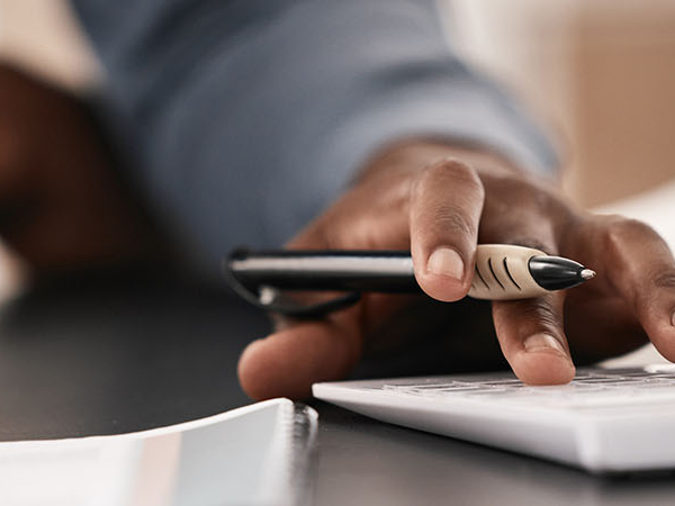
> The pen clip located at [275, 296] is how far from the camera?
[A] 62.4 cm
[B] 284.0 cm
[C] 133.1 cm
[A]
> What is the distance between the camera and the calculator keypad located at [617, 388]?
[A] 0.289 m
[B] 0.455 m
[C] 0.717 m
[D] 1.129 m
[B]
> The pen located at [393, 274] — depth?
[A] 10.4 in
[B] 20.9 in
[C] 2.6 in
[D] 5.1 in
[B]
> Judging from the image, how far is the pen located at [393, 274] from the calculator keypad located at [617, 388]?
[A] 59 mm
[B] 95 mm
[B]
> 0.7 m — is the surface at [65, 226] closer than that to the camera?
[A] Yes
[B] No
[B]
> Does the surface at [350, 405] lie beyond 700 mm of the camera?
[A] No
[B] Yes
[A]
